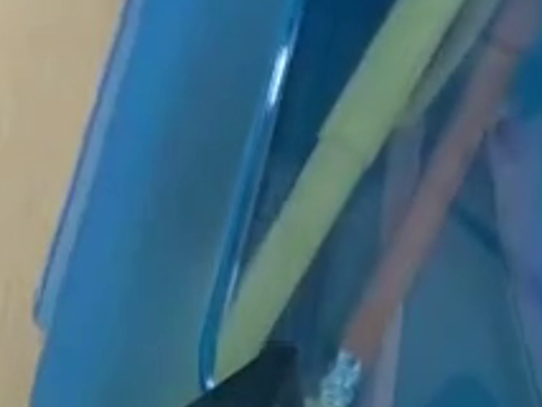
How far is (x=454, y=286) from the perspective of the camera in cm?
18.4

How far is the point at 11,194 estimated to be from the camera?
154 millimetres

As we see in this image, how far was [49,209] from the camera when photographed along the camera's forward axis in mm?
156

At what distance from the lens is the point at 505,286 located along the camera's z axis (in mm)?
186

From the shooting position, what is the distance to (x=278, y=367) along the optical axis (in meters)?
0.097

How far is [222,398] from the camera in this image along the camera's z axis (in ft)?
0.287

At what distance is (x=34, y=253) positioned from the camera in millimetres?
153

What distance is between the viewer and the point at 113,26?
0.557 feet

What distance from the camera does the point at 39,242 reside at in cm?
15.4
